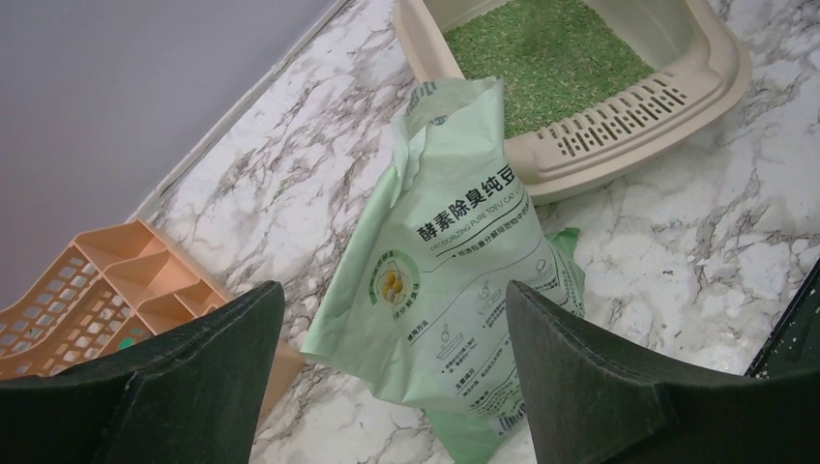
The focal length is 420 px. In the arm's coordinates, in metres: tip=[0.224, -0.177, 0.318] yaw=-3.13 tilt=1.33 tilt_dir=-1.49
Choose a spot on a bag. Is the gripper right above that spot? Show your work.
Bag: pixel (454, 242)
Where the gripper would land: (468, 365)
Offset right in the image ≈ 0.004 m
Offset up in the image ≈ 0.072 m
Image right, in the arm's axes = (cos(yaw), sin(yaw)) = (cos(-3.13), sin(-3.13)) = (-1.000, -0.012)
Image up, in the arm's axes = (-sin(yaw), cos(yaw)) = (0.012, -1.000)
Move = offset right × image right + offset up × image up = 0.004 × (-1.000, -0.012) + 0.072 × (0.012, -1.000) = (-0.003, -0.072) m
Target = tip + move = (0.224, -0.177) + (-0.003, -0.072) = (0.221, -0.249) m
Distance to move = √((-0.003)² + (-0.072)²) = 0.072 m
Lined up (within 0.02 m)? 0.072 ≥ 0.02, so no
